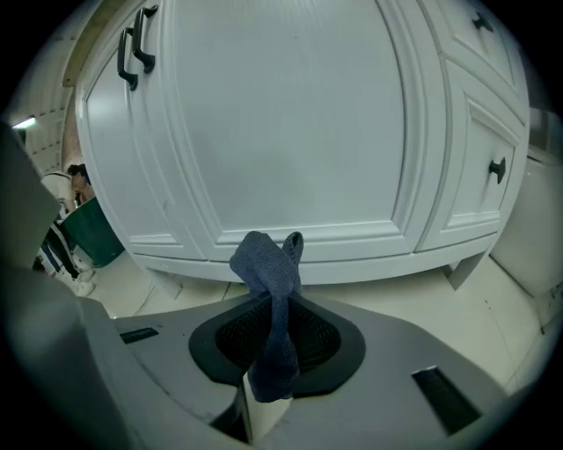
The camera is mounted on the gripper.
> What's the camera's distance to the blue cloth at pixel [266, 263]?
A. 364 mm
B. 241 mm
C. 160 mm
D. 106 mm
D. 106 mm
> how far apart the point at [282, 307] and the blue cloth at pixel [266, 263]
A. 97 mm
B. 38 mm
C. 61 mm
B. 38 mm
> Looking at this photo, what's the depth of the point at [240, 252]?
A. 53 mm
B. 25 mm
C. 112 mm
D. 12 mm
C. 112 mm
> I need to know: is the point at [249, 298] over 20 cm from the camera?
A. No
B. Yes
A. No
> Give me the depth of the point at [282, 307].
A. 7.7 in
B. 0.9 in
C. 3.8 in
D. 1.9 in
C. 3.8 in
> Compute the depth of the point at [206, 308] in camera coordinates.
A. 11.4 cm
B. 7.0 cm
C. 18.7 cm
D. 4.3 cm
B. 7.0 cm
